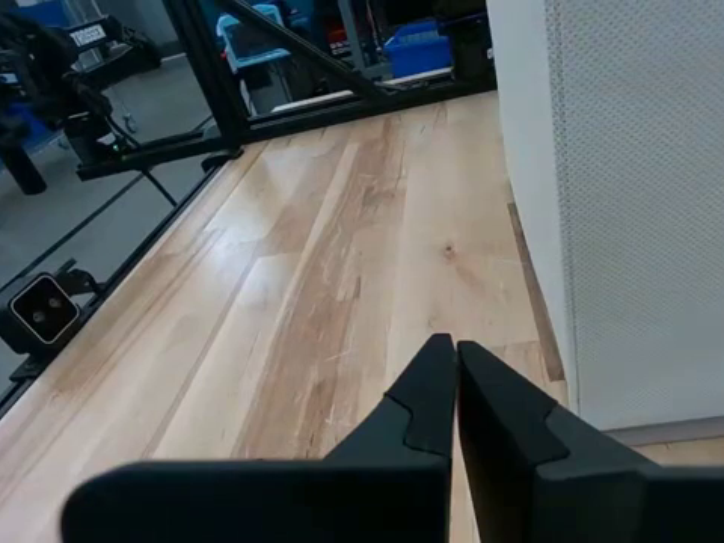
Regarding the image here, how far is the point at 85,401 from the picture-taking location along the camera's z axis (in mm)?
345

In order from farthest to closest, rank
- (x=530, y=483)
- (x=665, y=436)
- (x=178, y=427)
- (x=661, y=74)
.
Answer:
1. (x=178, y=427)
2. (x=665, y=436)
3. (x=661, y=74)
4. (x=530, y=483)

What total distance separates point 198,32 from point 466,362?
724mm

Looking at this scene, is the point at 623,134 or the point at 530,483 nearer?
the point at 530,483

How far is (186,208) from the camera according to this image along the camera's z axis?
600 mm

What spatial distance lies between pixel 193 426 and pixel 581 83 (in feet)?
0.889

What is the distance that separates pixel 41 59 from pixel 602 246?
843mm

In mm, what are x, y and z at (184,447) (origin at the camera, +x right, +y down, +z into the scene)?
(-99, 99, 284)

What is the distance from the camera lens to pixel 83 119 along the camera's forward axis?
0.788 metres

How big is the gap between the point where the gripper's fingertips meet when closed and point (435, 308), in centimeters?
21.4

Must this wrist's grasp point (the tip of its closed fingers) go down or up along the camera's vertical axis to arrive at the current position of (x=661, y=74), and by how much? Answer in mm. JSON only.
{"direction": "up", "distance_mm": 71}

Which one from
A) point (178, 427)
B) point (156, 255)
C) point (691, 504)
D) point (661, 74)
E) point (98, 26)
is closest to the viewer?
point (691, 504)

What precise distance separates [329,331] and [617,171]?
0.751ft

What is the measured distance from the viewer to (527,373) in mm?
255

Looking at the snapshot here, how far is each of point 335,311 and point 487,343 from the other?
11.6 cm

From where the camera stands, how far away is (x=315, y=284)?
1.261ft

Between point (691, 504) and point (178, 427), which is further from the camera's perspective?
point (178, 427)

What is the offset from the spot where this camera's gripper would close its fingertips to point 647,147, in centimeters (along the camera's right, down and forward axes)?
(6.0, -5.5, 2.4)

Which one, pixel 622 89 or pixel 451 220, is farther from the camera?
pixel 451 220

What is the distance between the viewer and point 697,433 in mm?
197

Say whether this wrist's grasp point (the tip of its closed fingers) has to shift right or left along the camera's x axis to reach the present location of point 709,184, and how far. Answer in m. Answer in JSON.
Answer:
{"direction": "right", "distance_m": 0.082}

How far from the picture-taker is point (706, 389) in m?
0.182

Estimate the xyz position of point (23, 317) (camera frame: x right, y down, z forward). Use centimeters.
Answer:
(-24.9, 3.4, 38.4)

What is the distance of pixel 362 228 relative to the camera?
1.437 feet

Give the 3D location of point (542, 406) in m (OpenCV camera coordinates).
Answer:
(0.027, 0.020, 0.070)

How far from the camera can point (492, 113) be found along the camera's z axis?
1.935 ft
